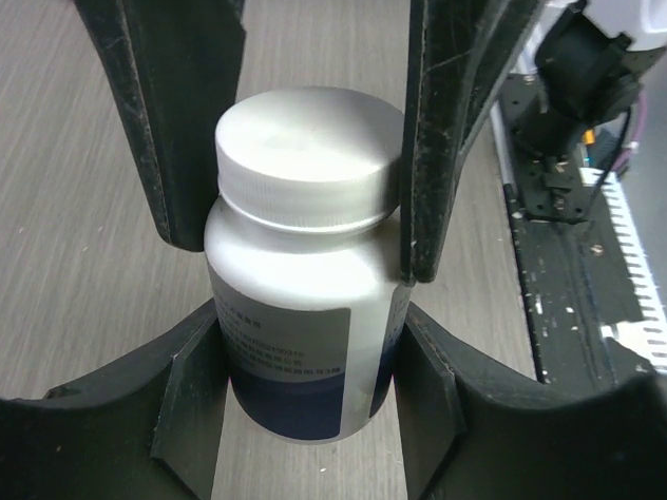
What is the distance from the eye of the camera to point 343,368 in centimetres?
10.6

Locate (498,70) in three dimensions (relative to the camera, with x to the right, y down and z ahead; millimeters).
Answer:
(27, -30, 76)

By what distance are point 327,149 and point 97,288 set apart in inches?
13.28

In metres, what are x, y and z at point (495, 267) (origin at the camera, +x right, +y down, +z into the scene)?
(0.148, 0.016, 0.422)

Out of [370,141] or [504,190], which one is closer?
[370,141]

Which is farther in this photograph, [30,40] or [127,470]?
[30,40]

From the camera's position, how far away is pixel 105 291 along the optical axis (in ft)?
1.176

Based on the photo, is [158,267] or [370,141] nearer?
[370,141]

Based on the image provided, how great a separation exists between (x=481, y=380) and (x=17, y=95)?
0.525 metres

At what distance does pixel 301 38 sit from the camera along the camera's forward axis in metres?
0.536

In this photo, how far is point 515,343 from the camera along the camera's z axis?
389mm

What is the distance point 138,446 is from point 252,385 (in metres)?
0.048

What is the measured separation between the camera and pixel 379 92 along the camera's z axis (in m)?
0.511

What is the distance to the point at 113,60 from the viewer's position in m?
0.081

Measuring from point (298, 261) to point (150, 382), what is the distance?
0.034 m

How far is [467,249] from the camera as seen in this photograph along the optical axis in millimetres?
427

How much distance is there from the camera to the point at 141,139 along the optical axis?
0.087m

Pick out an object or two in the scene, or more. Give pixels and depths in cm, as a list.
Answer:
- white bottle (292, 271): 8.8 cm
